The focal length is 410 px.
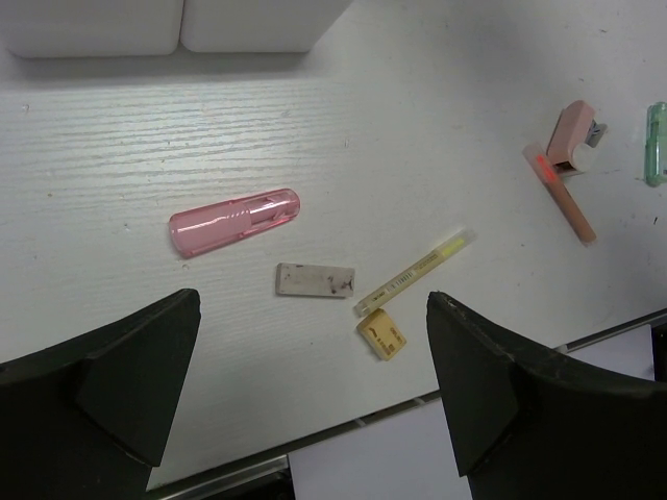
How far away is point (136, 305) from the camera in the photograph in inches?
9.78

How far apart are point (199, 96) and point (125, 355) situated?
0.209 m

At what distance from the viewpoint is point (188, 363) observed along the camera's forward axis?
141 mm

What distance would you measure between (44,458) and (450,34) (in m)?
0.372

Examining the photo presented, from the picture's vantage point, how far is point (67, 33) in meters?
0.208

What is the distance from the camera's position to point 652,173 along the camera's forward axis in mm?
422

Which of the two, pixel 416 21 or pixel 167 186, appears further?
pixel 416 21

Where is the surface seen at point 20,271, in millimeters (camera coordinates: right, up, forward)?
(-171, -10, 226)

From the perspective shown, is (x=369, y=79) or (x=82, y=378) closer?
(x=82, y=378)

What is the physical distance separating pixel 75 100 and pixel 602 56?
18.24 inches

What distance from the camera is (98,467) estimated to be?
0.086 meters

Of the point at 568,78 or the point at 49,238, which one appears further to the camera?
the point at 568,78

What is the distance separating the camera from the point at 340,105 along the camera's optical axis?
0.297 metres

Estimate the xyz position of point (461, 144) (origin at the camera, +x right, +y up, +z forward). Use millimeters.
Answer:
(112, 91, 338)

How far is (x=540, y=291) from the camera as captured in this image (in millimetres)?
373

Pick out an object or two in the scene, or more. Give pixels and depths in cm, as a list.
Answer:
- pink stick [563,198]: 37.2 cm
- pink translucent highlighter [236,221]: 25.8 cm

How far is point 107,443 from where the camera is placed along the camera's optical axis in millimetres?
90

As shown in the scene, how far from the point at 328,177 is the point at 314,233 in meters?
0.042
